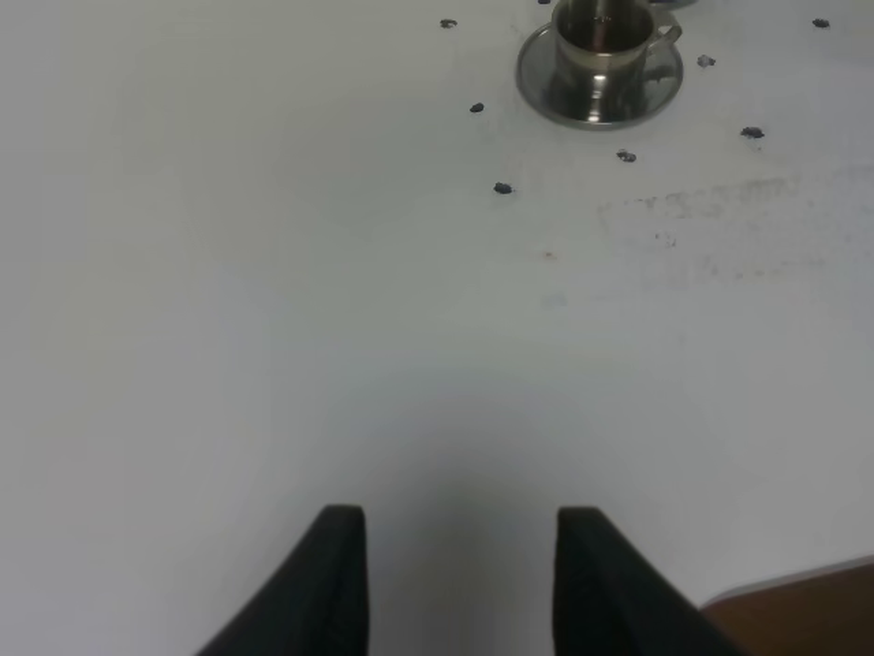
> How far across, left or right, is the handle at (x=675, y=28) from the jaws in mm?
Right 129mm.
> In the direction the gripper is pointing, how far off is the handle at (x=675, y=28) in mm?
Around 399mm.
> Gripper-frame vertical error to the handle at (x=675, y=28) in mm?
Up 49mm.
